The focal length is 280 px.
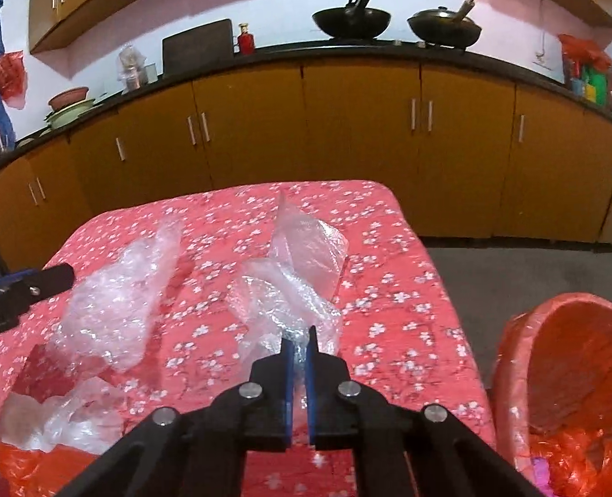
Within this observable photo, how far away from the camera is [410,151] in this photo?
0.87 m

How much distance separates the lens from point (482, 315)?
78.0 cm

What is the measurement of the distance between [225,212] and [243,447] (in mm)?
331

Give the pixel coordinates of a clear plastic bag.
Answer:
(298,268)

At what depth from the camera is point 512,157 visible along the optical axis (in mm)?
801

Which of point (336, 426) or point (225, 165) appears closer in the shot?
point (336, 426)

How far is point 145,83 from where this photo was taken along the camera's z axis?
44.32 inches

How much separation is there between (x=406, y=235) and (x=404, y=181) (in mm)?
734

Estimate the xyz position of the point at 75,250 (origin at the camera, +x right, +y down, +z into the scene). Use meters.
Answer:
(-0.371, -0.004, 0.337)

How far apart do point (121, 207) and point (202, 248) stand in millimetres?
1139

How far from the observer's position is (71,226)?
1.01 meters

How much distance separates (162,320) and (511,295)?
1081 millimetres

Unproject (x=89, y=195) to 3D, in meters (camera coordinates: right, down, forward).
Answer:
(-1.091, -0.295, 1.090)

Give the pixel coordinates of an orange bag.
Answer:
(34, 474)

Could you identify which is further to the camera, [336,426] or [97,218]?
[97,218]

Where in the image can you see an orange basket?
[590, 348]

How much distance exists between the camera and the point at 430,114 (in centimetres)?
78.5

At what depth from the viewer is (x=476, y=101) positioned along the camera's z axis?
722 mm

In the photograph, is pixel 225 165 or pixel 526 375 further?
pixel 225 165

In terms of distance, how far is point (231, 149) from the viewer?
932 millimetres
